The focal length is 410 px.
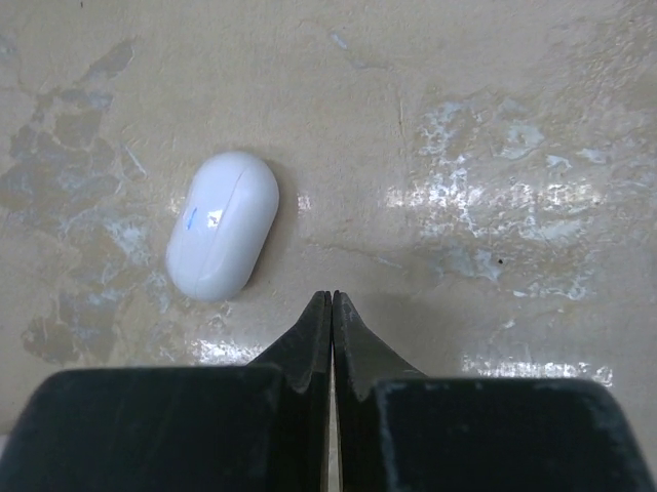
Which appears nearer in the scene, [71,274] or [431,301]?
[431,301]

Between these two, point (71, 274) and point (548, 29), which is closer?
point (548, 29)

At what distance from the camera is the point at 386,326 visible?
17.3 cm

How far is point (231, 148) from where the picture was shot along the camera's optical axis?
0.188m

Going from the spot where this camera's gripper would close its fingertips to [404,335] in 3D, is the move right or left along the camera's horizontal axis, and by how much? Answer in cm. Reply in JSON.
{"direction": "right", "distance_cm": 3.0}

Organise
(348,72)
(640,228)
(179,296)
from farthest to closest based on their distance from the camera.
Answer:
1. (179,296)
2. (348,72)
3. (640,228)

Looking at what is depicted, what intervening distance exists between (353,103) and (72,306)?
0.178 meters

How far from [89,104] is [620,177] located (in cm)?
24.6

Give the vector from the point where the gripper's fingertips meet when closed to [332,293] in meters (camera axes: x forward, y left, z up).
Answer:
(0.029, 0.001, 0.000)

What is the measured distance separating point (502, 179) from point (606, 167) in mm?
38

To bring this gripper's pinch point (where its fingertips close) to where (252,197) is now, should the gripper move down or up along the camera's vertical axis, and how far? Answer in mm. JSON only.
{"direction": "up", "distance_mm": 40}

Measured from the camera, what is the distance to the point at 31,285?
217 millimetres

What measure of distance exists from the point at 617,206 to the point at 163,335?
0.206 metres

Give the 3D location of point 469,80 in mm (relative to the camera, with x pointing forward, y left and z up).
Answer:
(163, -54, 70)

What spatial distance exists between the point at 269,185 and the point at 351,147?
0.040m

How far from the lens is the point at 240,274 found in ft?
0.559

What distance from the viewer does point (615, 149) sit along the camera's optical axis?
0.498 feet

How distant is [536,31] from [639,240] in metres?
0.090

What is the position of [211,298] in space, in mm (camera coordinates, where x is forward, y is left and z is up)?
(173, 54, -20)

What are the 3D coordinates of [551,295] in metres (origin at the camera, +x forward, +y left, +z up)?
(0.158, -0.085, -0.017)

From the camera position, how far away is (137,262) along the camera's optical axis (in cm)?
20.1

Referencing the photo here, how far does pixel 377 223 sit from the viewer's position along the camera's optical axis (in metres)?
0.173

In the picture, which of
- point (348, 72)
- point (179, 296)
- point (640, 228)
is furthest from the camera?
point (179, 296)

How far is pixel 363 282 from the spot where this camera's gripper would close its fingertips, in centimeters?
2.9

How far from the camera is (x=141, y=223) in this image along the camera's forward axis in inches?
7.87

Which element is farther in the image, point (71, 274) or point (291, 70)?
point (71, 274)

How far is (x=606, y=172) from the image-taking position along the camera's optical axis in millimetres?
153
